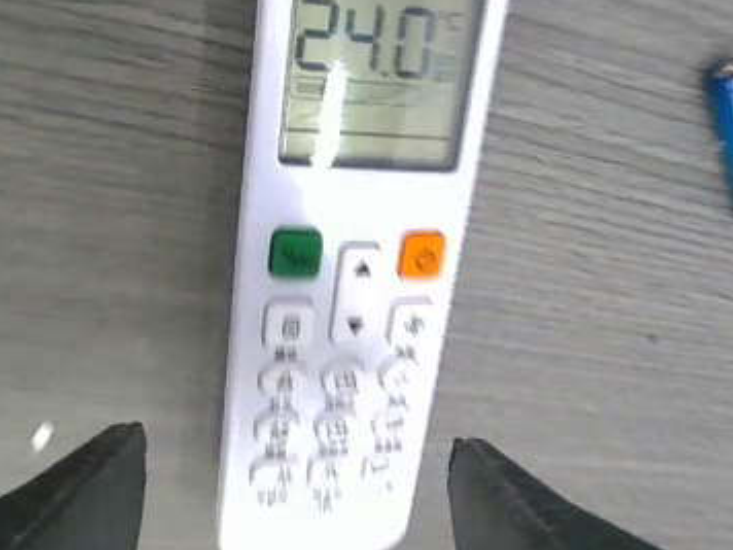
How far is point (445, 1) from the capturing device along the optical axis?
0.484ft

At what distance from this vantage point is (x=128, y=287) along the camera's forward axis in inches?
6.54

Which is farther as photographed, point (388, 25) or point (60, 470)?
point (388, 25)

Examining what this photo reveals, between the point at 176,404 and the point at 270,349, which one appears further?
the point at 176,404

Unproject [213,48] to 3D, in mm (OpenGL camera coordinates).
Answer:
(-29, 43, -156)

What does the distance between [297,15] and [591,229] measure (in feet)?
0.31

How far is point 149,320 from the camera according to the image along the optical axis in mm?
170

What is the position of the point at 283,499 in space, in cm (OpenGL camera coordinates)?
(-1.8, -4.8, -16.9)

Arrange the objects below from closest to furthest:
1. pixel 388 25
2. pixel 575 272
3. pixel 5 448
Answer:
pixel 388 25 → pixel 5 448 → pixel 575 272

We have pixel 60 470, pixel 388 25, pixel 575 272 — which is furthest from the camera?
pixel 575 272

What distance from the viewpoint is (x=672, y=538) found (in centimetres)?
25.0

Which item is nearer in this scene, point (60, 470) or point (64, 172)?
point (60, 470)

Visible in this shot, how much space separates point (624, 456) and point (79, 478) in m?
0.17

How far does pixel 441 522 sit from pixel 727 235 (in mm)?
105

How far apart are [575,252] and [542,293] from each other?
0.041 feet

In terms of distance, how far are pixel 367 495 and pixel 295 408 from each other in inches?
1.17

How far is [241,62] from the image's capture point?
0.520 feet

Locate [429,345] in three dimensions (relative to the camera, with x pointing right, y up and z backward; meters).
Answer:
(0.013, -0.015, -0.170)

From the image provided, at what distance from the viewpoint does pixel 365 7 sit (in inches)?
5.63

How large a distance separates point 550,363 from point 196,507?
97 mm

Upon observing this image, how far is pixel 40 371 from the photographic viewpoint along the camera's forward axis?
6.52 inches

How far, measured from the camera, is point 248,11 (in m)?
0.16

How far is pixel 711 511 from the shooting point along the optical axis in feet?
0.82
